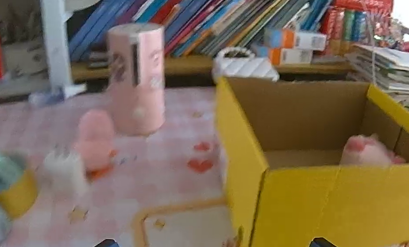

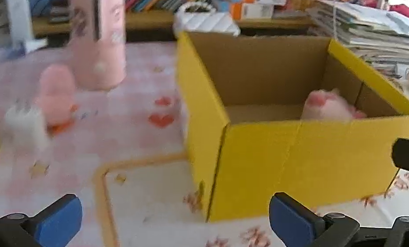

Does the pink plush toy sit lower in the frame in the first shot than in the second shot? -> yes
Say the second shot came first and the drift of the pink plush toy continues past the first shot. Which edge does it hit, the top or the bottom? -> the bottom
